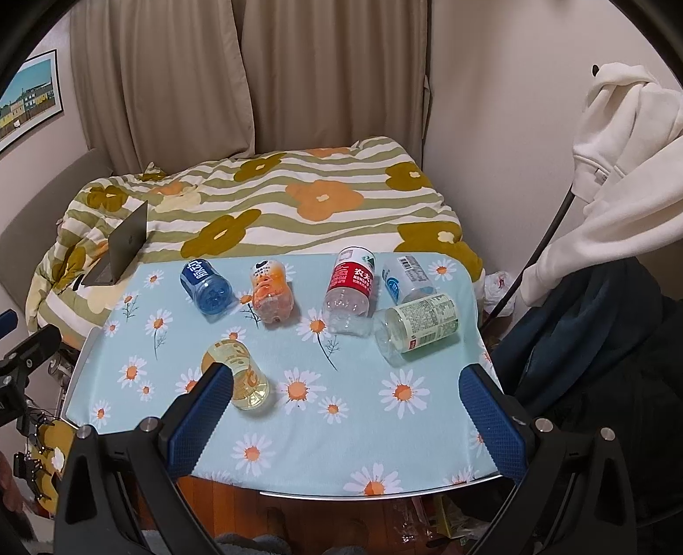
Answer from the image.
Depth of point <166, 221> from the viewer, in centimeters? 95.7 cm
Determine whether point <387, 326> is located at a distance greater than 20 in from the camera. No
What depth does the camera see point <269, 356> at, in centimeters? 35.7 cm
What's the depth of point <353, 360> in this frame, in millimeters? 351 mm
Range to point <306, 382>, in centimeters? 33.0 cm
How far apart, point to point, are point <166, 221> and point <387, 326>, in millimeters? 1047 mm
